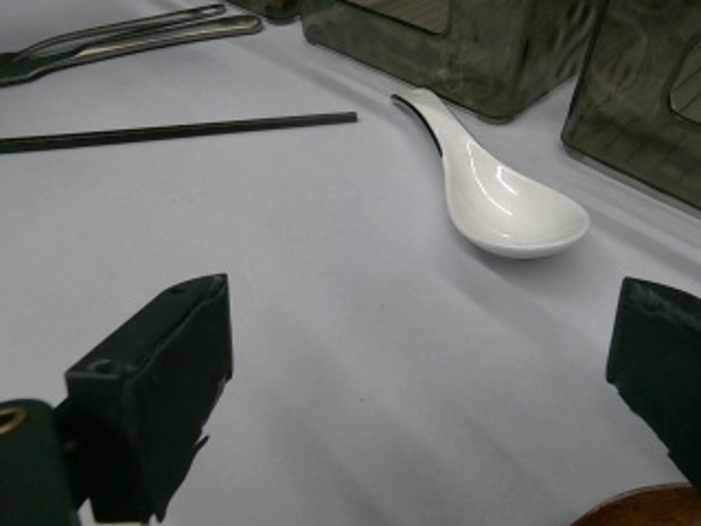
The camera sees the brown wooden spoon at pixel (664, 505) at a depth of 10.0 centimetres.
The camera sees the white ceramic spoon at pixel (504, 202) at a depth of 17.1 centimetres.
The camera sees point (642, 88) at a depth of 16.3 centimetres.
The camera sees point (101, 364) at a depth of 6.1 centimetres.
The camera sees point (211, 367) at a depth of 8.0 centimetres.
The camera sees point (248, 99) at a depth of 25.1 centimetres.
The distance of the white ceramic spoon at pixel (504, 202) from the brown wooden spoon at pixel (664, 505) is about 10.3 centimetres.
